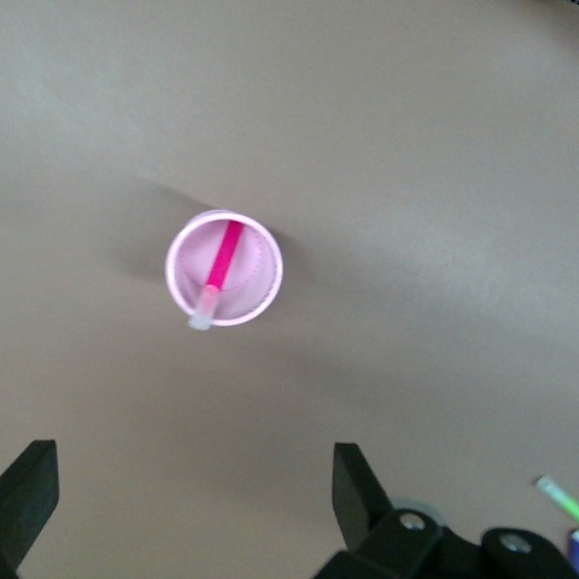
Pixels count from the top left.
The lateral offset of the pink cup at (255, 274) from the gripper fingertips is 3.8 cm right.
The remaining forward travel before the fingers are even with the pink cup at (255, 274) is 29.1 cm.
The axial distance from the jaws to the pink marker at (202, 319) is 20.7 cm.
